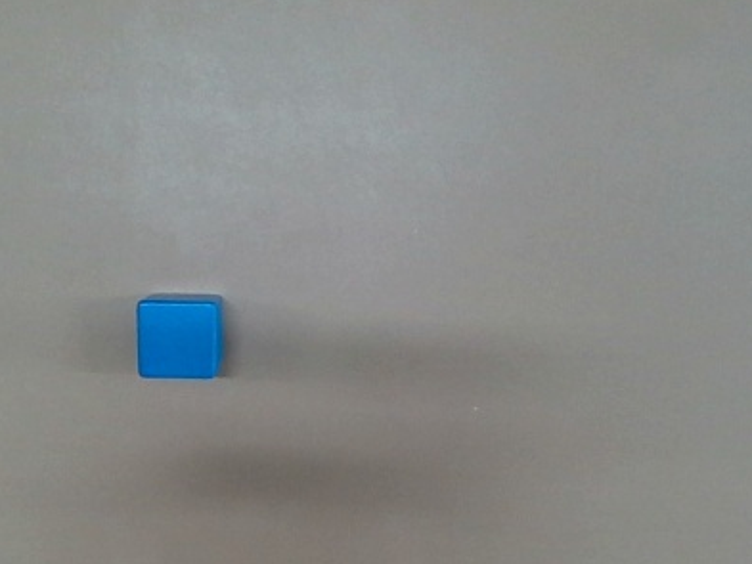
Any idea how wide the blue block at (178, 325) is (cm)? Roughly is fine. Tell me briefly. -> About 5 cm across.
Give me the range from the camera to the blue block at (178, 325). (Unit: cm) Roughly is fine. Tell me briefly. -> 47 cm from the camera.
